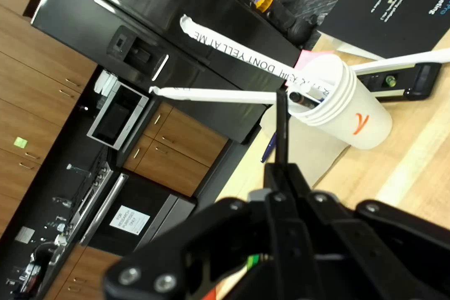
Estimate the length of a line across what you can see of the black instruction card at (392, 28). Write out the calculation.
Actual size ≈ 18.1 cm
Endpoints: (318, 28), (448, 28)
Apparent size = 448 − 318 = 130 px
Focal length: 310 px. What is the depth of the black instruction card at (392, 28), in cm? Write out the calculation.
Distance from the camera = focal length × actual size ÷ apparent size = 310 × 18.1 ÷ 130 = 43.2 cm
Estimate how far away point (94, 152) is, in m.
2.909
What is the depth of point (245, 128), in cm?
263.4
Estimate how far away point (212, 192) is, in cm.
283.7
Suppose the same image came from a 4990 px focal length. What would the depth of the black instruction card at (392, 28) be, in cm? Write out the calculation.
Distance from the camera = focal length × actual size ÷ apparent size = 4990 × 18.1 ÷ 130 = 694.8 cm
